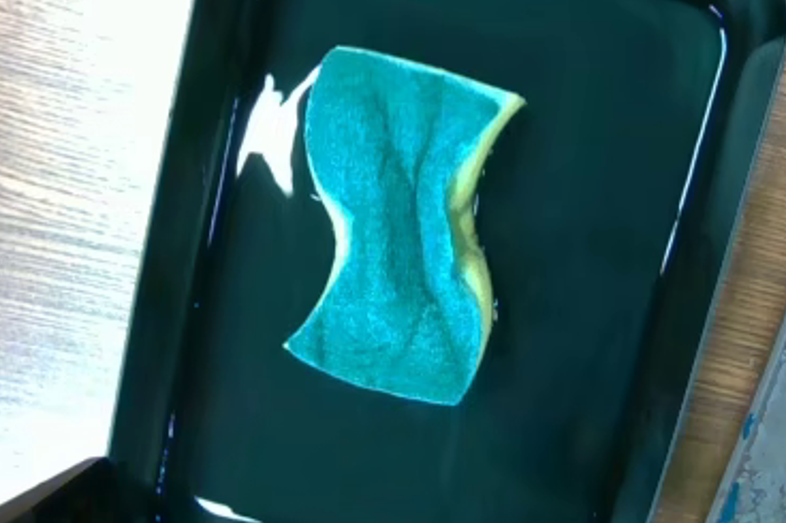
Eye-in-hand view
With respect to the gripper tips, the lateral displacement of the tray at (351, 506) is 5.0 cm left.
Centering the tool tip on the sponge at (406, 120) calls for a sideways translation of 2.3 cm left.
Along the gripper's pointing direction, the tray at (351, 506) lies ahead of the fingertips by 13.3 cm.
